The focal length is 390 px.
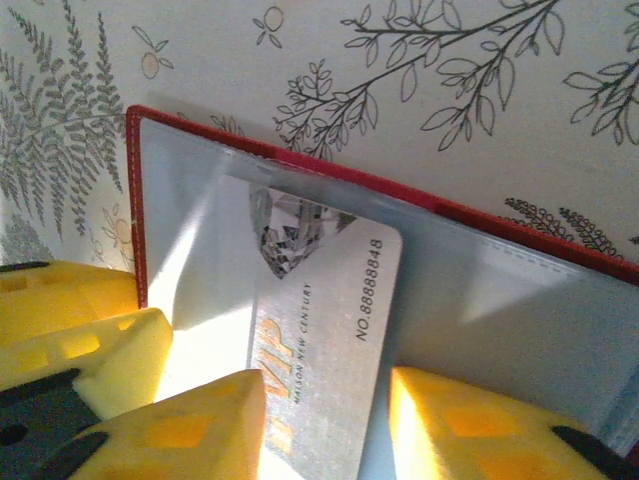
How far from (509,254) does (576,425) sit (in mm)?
30

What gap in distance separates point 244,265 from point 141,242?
0.06m

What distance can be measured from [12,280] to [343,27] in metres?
0.14

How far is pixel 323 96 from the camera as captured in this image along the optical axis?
9.3 centimetres

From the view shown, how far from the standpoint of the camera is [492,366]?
7.9cm

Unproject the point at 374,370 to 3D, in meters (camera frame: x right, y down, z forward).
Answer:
(0.012, 0.030, 0.090)

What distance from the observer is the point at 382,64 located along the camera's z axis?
8.3 centimetres

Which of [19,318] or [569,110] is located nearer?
[569,110]

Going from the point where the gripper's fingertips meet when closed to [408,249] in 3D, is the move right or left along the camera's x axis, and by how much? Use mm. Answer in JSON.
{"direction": "right", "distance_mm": 17}

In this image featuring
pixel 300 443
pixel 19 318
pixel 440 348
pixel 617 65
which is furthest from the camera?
pixel 19 318

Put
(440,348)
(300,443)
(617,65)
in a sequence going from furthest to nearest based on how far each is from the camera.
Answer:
(300,443) > (440,348) > (617,65)

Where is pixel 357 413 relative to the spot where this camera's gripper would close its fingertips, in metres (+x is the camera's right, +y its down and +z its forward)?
(0.008, 0.008, 0.003)

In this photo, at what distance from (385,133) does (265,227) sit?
3.7 cm

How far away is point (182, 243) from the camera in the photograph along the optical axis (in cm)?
12.6

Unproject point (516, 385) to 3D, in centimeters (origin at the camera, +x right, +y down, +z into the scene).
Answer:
(3.9, 2.9, 7.7)

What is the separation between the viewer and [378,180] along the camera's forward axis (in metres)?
0.09

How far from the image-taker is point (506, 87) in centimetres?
7.2

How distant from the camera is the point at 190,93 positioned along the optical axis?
11.7cm

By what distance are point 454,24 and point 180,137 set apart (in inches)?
3.21

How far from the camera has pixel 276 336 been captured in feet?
0.35

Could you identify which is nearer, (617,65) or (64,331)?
(617,65)

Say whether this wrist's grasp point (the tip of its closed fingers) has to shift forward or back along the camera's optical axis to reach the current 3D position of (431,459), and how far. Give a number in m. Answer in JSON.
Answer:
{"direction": "back", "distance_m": 0.031}

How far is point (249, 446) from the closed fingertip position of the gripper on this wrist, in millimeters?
23

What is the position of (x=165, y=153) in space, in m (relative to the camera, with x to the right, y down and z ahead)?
(-0.049, -0.027, 0.122)

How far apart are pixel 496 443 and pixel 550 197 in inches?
1.74

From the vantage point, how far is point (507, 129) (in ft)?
0.24

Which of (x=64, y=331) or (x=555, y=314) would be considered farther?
(x=64, y=331)
